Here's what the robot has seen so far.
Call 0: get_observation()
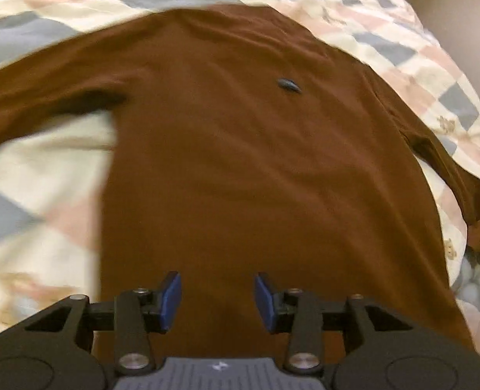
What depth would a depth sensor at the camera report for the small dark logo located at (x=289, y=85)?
35.6cm
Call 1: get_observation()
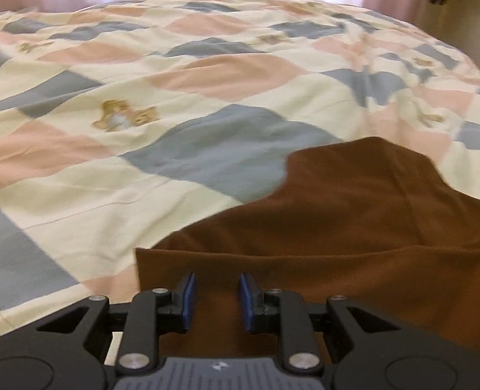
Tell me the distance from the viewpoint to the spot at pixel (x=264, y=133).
28.3cm
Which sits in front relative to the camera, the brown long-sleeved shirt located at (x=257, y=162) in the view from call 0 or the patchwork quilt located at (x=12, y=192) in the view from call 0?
the patchwork quilt
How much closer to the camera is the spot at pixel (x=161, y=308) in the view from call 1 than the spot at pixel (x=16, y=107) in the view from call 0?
13.0cm
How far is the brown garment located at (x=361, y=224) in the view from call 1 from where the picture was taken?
20.9cm
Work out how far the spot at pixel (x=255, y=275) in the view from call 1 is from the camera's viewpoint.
16.2cm
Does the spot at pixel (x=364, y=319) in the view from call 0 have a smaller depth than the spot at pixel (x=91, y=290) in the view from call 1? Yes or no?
yes
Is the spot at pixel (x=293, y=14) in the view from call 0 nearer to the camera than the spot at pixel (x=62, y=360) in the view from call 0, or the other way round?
the spot at pixel (x=62, y=360) in the view from call 0
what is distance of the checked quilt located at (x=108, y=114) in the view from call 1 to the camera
30.4cm
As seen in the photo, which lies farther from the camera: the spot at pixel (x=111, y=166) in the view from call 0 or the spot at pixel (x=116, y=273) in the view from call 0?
the spot at pixel (x=111, y=166) in the view from call 0
